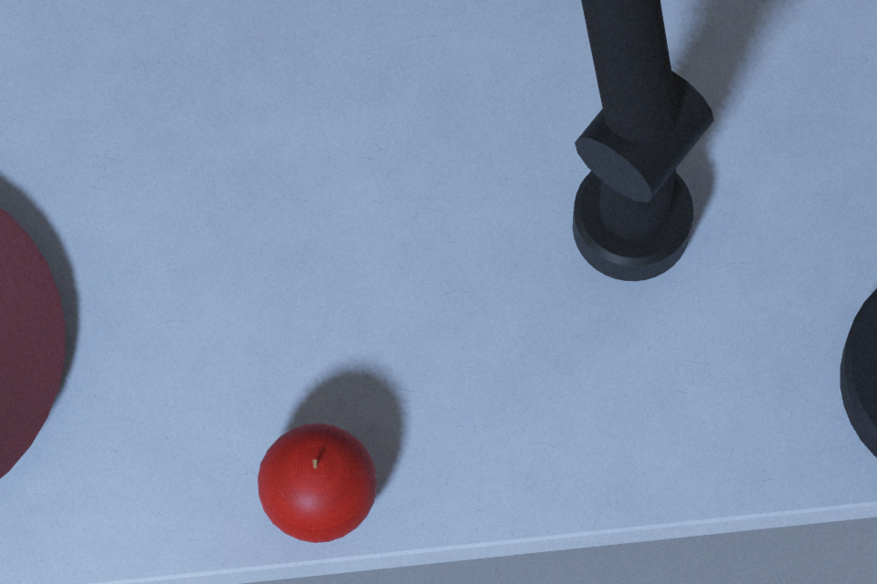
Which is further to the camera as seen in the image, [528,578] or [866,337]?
[528,578]

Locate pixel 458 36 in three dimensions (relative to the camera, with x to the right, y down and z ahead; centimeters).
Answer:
(1.3, -16.7, 234.2)

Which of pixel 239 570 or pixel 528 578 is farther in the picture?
pixel 528 578

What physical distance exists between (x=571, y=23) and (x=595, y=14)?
1.167ft

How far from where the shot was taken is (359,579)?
307.3cm

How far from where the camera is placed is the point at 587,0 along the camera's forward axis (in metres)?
1.981

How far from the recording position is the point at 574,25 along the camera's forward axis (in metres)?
2.344

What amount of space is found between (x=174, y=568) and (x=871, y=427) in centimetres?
43.8

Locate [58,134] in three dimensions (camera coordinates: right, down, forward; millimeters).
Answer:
(-245, -102, 2318)

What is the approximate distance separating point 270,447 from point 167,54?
29.8 centimetres

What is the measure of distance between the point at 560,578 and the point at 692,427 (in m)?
0.842

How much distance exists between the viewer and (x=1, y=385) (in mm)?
2250

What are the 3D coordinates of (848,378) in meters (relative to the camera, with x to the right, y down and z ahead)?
(0.253, 0.053, 2.226)

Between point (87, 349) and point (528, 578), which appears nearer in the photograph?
point (87, 349)

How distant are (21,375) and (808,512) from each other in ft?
1.633

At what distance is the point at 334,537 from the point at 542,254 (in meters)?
0.238

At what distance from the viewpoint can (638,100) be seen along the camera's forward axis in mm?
2068

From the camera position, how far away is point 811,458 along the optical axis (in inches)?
88.24

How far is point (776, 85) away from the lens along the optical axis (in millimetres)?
2329

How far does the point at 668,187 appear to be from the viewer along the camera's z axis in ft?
7.195

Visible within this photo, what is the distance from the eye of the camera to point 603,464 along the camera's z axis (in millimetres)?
2240
